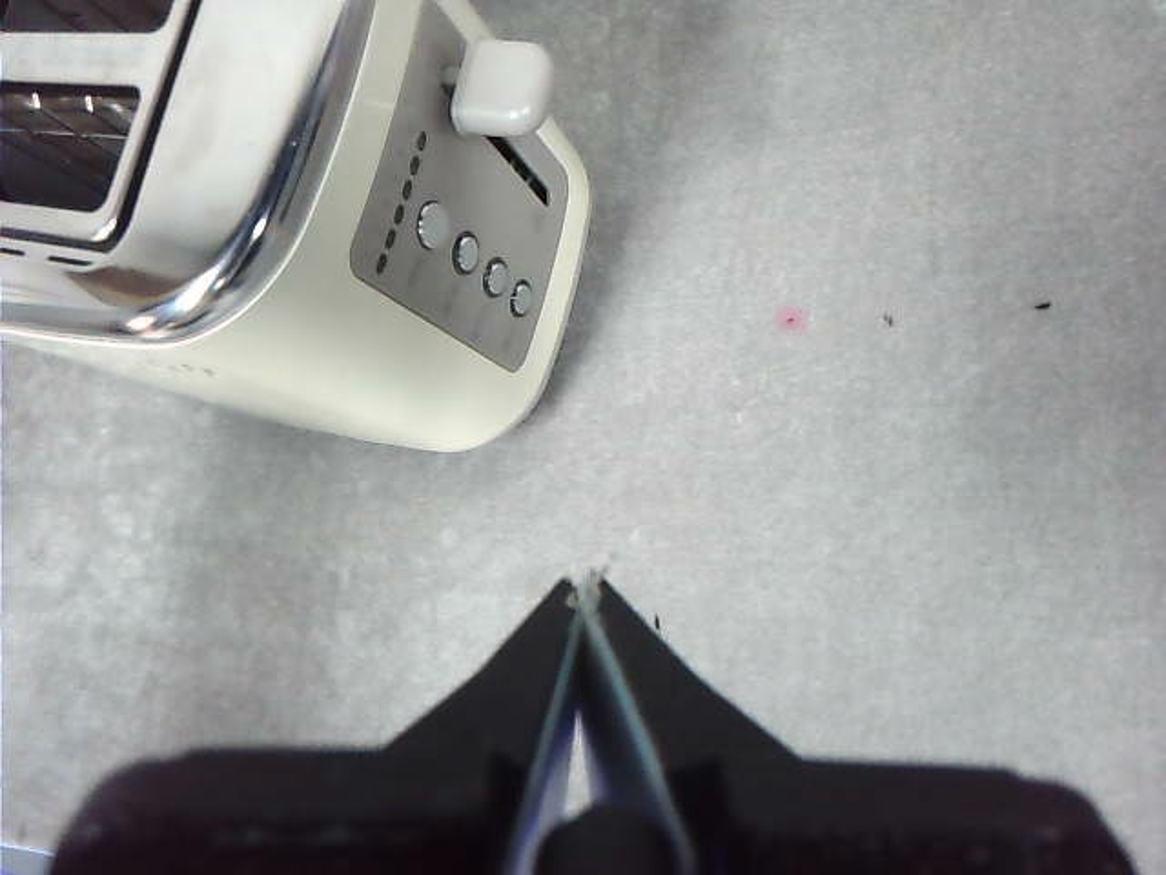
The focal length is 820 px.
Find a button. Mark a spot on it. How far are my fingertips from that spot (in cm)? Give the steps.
Where the fingertips would meet: at (596, 593), depth ~ 13.4 cm
Button: at (432, 226), depth ~ 25.1 cm
Ahead = object depth - fingertip depth = 25.1 - 13.4 = 11.7 cm
Right of the fingertips ~ -5.0 cm
Down from the fingertips ~ -8.9 cm
Distance = sqrt(ahead**2 + right**2 + down**2) = sqrt(11.7**2 + (-5.0)**2 + (-8.9)**2) = 15.5 cm
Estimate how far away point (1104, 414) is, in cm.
29.1
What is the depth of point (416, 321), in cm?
25.7
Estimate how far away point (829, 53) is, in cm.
35.2
